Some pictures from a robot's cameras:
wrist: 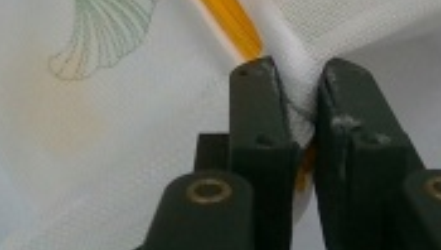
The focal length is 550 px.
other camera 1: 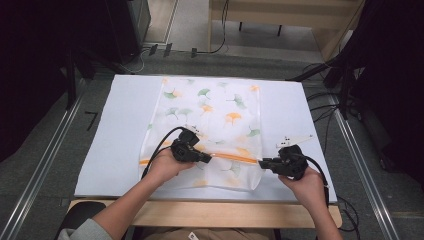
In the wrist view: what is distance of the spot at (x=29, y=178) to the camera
7.2 inches
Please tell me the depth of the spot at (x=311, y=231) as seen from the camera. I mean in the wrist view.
5.8 inches
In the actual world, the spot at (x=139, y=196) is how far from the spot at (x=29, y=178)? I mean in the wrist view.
1.7 inches
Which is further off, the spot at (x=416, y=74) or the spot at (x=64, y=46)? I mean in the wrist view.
The spot at (x=64, y=46)
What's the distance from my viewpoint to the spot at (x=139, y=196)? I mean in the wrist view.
6.4 inches
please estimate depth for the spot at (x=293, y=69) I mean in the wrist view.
4.3 inches
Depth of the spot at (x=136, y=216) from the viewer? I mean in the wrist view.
6.2 inches
